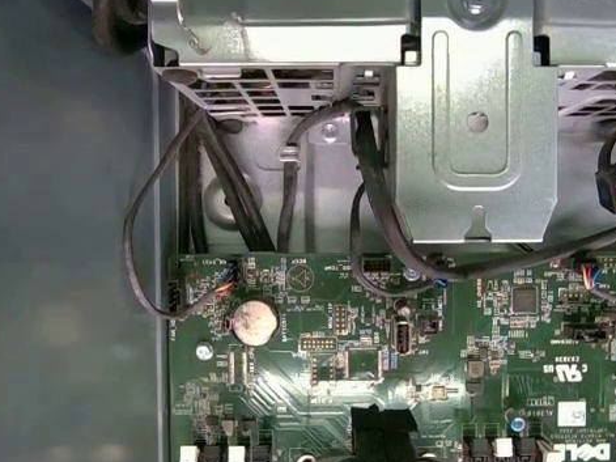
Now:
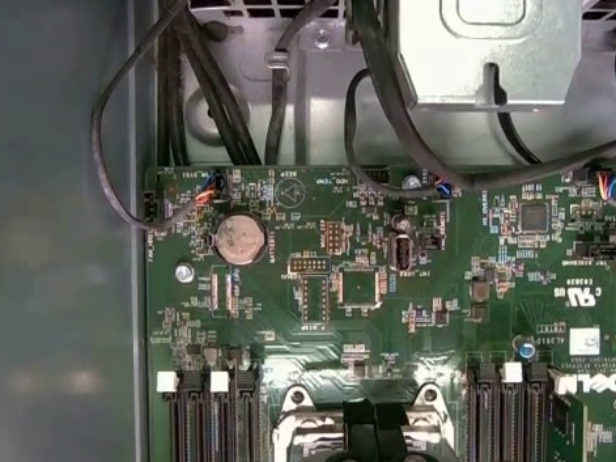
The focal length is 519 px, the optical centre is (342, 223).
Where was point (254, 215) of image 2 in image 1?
[267, 299]
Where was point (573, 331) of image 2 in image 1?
[561, 404]
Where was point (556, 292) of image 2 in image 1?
[545, 368]
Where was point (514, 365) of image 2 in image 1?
[505, 441]
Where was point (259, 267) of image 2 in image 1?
[272, 346]
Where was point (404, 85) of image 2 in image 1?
[401, 223]
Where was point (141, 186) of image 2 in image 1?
[165, 274]
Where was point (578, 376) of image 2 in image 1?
[566, 445]
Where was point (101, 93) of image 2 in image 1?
[131, 202]
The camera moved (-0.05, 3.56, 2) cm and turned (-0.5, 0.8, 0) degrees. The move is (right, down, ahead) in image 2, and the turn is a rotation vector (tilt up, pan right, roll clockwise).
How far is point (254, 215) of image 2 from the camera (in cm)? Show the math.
Same point in image 1: (267, 299)
Lens distortion: small
With the camera's turn undone = (267, 299) rotated by (0.5, -0.8, 0) degrees = (260, 295)
Disparity in y = 295 - 215 = 80 px
Pixels from centre = 295 - 223 = 72 px
Depth = (focal length * move down - pixels from centre * move ahead) / disparity = (519 * 3.56 - 72 * 2) / 80 = (1847.64 - 144) / 80 = 1703.64 / 80 = 21.3 cm
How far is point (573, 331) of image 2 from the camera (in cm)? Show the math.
Same point in image 1: (561, 404)
Lens distortion: small
With the camera's turn undone = (561, 404) rotated by (0.5, -0.8, 0) degrees = (552, 398)
Disparity in y = 398 - 331 = 67 px
Pixels from centre = 398 - 223 = 175 px
Depth = (focal length * move down - pixels from centre * move ahead) / disparity = (519 * 3.56 - 175 * 2) / 67 = (1847.64 - 350) / 67 = 1497.64 / 67 = 22.4 cm
